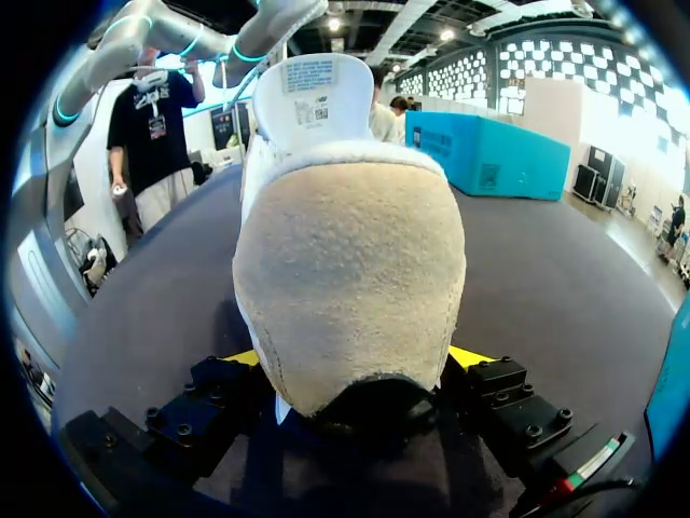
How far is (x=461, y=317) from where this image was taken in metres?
0.15

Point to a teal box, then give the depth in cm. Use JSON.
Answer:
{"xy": [485, 150], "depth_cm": 29.4}

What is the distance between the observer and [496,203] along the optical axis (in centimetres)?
32.5

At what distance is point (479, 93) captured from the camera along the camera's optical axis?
4383mm

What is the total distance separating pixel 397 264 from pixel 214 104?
1966 millimetres

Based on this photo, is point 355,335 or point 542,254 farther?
point 542,254

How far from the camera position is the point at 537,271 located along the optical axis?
0.19 meters

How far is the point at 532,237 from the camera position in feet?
0.78

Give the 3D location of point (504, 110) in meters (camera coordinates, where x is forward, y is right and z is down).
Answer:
(4.306, 4.045, -4.355)

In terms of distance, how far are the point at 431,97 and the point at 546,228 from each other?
284.02 inches

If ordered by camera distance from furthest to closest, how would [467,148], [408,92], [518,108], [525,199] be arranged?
1. [408,92]
2. [518,108]
3. [525,199]
4. [467,148]

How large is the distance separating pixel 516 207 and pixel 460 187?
11.0 cm

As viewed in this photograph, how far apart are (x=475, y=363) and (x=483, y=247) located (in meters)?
0.17

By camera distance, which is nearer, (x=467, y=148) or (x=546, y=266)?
(x=546, y=266)

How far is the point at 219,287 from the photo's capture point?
185 millimetres

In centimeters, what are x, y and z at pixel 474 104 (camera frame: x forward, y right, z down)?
(465.8, 327.6, -460.8)

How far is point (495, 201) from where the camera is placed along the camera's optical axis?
333 millimetres

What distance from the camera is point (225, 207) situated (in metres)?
0.36
